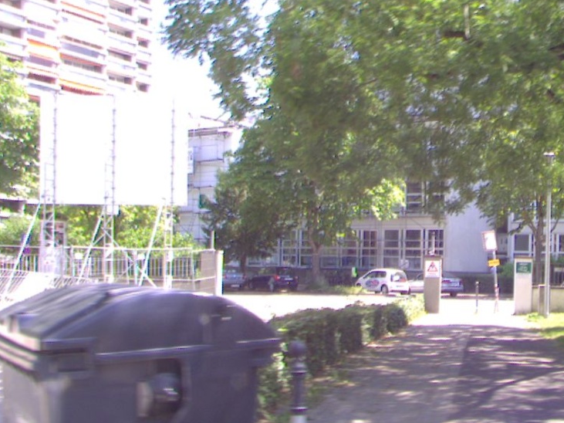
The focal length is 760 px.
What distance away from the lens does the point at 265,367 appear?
3.52 m

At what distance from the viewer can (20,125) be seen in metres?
32.6

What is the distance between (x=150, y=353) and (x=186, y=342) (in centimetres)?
15

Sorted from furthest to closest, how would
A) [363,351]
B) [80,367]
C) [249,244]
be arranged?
1. [249,244]
2. [363,351]
3. [80,367]

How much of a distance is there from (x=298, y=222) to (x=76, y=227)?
16186 millimetres

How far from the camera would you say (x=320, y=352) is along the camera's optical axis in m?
9.72

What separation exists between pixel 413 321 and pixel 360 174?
7821 millimetres

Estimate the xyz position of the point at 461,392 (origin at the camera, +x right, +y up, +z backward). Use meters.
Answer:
(1.96, -1.91, -8.03)

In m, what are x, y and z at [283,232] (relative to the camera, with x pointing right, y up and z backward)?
(0.24, -1.41, -52.52)

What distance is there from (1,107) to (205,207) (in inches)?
1234

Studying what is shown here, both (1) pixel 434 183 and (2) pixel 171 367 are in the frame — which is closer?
(2) pixel 171 367

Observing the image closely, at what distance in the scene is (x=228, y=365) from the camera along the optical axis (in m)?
3.38

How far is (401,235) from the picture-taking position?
53.7 meters

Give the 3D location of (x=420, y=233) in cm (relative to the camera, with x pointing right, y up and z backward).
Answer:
(970, -144, -5259)

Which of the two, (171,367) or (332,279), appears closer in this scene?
(171,367)

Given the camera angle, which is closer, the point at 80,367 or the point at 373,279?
the point at 80,367

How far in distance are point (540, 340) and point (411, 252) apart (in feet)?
145

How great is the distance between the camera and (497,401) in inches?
295

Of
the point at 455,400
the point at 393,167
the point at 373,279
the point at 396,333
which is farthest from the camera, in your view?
the point at 373,279

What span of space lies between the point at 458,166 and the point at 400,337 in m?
5.13

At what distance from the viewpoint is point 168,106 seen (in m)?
26.9

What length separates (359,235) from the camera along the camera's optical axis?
5607 cm

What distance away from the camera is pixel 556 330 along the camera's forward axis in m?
16.1
